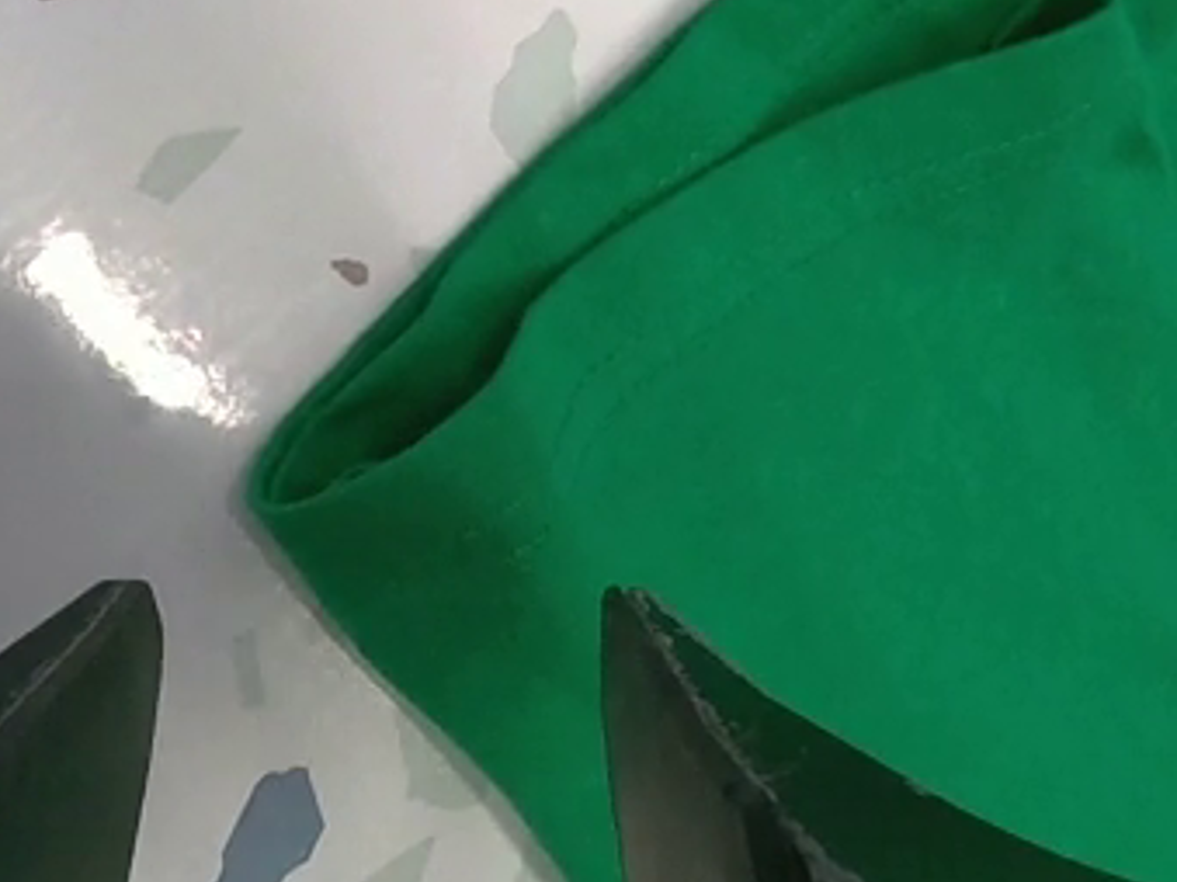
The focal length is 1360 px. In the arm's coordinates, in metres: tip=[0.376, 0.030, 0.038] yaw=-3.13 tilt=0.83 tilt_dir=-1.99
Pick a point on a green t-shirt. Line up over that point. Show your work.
Green t-shirt: pixel (1025, 321)
Spot straight below the gripper: (297, 568)
Offset right in the image ≈ 0.126 m
Offset up in the image ≈ 0.029 m
Image right, in the arm's axes = (cos(yaw), sin(yaw)) = (cos(-3.13), sin(-3.13)) = (-1.000, -0.012)
Image up, in the arm's axes = (-sin(yaw), cos(yaw)) = (0.012, -1.000)
Move = offset right × image right + offset up × image up = 0.126 × (-1.000, -0.012) + 0.029 × (0.012, -1.000) = (-0.126, -0.031) m
New position = tip + move = (0.376, 0.030) + (-0.126, -0.031) = (0.250, -0.001) m
Distance to move = √((-0.126)² + (-0.031)²) = 0.130 m
Already lined up (within 0.02 m)? 0.130 ≥ 0.02, so no
